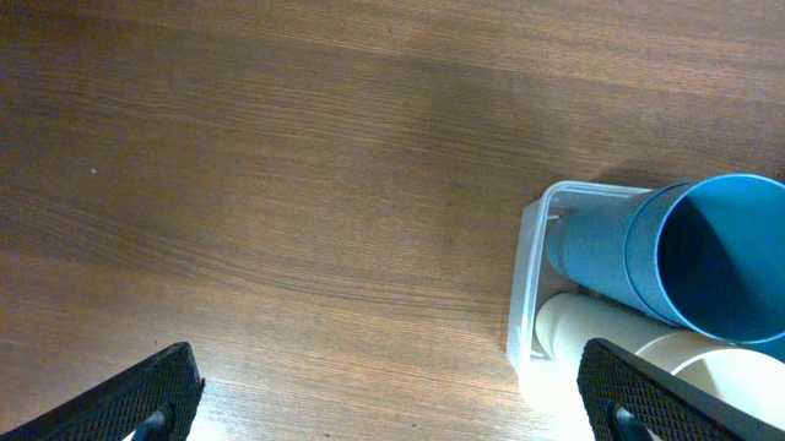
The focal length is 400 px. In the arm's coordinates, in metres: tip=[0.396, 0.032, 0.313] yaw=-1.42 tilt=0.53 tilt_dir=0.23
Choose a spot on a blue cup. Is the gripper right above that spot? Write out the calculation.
Blue cup: at (677, 250)
Going straight down, the gripper lands at: (405, 277)
Offset right in the picture ≈ 0.197 m
Offset up in the picture ≈ 0.030 m
Picture right, in the arm's axes = (cos(yaw), sin(yaw)) = (cos(-1.42), sin(-1.42)) = (0.150, -0.989)
Picture up, in the arm's axes = (-sin(yaw), cos(yaw)) = (0.989, 0.150)
Move = offset right × picture right + offset up × picture up = 0.197 × (0.150, -0.989) + 0.030 × (0.989, 0.150) = (0.059, -0.190) m
Target = tip + move = (0.396, 0.032) + (0.059, -0.190) = (0.455, -0.158) m
Length of the move = √(0.059² + (-0.190)²) = 0.199 m
Lined up (within 0.02 m)? 0.199 ≥ 0.02, so no
